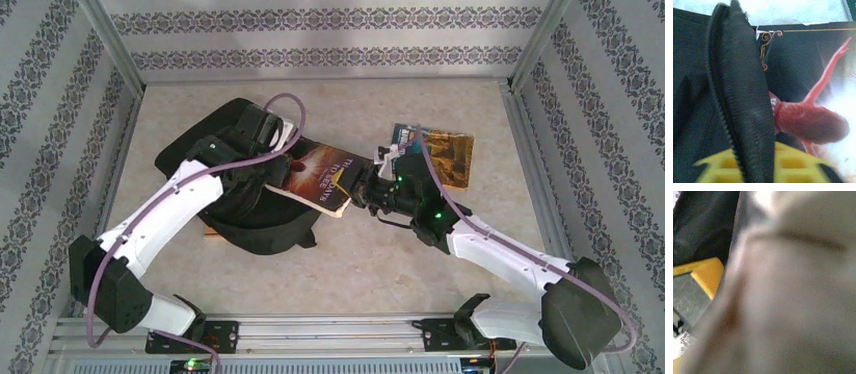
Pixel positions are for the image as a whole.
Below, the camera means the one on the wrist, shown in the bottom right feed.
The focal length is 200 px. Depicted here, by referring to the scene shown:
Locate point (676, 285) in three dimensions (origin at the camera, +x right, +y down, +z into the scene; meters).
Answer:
(-0.076, 0.003, 0.167)

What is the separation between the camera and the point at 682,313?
17.8 cm

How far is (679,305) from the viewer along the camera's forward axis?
17.4cm

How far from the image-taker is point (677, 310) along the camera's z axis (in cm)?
17.5

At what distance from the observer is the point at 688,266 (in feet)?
0.58

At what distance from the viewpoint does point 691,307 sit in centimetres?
17.9

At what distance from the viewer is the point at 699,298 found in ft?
0.59

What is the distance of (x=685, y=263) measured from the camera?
194mm

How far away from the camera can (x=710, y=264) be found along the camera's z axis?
186 mm

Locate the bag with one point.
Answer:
[704,217]
